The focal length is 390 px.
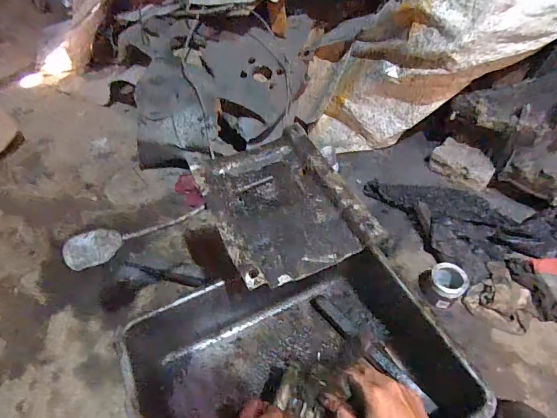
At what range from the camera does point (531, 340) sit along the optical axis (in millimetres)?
797

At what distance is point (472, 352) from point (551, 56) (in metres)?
0.643

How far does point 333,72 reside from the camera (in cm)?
108.5

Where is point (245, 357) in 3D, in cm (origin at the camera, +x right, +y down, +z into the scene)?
(-5.1, 22.7, 59.4)

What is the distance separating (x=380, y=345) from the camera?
0.589 metres

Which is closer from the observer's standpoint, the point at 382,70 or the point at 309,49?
the point at 382,70

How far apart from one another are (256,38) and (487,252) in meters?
0.776

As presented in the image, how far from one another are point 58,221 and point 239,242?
764mm

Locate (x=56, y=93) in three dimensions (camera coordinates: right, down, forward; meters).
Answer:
(-0.786, -0.407, 1.377)

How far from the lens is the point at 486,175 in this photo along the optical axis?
3.348ft

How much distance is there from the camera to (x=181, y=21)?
1.023 meters

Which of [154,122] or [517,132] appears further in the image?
[154,122]

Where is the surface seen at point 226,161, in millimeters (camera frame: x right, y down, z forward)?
(-74, -67, 552)

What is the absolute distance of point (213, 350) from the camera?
1.963 ft

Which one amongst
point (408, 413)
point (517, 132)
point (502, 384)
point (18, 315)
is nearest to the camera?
point (408, 413)

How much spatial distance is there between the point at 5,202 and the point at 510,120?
1.340 metres

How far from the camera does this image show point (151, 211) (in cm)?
101.7

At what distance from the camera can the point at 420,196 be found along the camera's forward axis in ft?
3.269

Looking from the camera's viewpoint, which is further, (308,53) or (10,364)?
(308,53)

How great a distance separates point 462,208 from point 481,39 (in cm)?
40.5

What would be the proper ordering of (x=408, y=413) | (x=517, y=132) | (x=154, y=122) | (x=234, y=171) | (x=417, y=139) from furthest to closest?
(x=417, y=139)
(x=154, y=122)
(x=517, y=132)
(x=234, y=171)
(x=408, y=413)

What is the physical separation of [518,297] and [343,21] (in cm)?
79.9

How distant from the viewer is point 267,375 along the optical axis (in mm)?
582
